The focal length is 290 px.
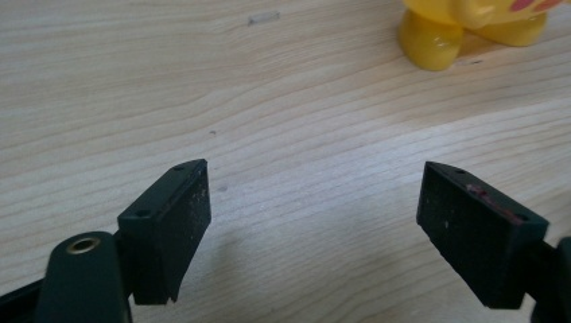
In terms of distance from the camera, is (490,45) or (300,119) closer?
(300,119)

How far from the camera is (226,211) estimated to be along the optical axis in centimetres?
12.0

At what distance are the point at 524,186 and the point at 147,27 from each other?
21.9cm

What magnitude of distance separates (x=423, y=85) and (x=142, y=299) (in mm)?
159

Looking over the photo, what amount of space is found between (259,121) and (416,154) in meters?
0.08

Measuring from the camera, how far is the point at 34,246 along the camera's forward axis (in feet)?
0.36

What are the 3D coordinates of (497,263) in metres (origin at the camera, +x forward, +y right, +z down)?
(0.066, 0.048, 0.023)

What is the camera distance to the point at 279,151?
0.14m

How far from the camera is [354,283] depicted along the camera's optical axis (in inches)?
4.18

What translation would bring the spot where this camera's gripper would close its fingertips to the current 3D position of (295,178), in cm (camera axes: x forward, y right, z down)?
(1.4, -0.5, 0.0)

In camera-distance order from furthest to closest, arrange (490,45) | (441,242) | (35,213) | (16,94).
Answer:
1. (490,45)
2. (16,94)
3. (35,213)
4. (441,242)

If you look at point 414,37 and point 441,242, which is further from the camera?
point 414,37

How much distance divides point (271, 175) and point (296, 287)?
0.05 m

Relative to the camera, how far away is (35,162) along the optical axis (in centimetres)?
13.0

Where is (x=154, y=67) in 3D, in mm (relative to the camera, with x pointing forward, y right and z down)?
(162, -73, -52)

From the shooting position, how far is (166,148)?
13.5 centimetres

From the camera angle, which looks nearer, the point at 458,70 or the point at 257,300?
the point at 257,300

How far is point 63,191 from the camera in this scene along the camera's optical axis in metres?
0.12

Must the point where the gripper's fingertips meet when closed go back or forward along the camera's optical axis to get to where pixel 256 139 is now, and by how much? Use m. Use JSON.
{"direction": "forward", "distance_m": 0.025}

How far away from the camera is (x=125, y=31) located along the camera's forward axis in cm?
17.7

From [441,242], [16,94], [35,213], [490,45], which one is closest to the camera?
[441,242]

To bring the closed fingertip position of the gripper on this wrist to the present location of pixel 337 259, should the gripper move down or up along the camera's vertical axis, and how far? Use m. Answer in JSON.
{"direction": "down", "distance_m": 0.029}

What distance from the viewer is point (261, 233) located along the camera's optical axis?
115mm

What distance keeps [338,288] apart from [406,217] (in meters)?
0.04

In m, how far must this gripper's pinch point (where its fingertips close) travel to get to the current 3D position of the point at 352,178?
0.03

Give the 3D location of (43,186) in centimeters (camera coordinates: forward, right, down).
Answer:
(12.4, -10.3, 1.0)

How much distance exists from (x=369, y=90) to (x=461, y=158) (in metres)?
0.06
